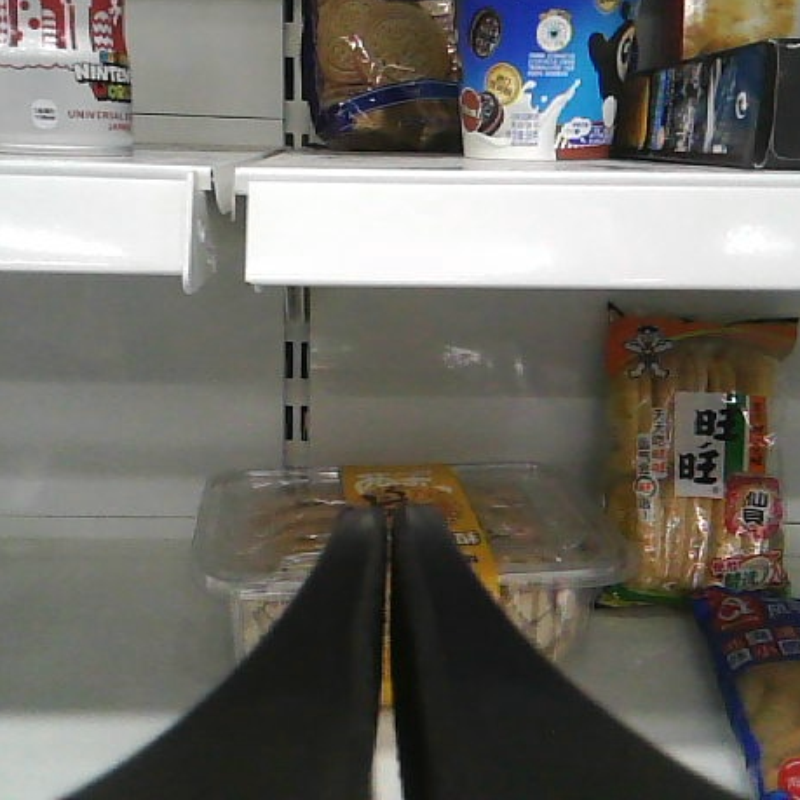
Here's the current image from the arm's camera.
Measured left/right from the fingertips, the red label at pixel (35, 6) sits 4.6 in left.
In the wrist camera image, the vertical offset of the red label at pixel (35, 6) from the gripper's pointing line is 3.1 in up.
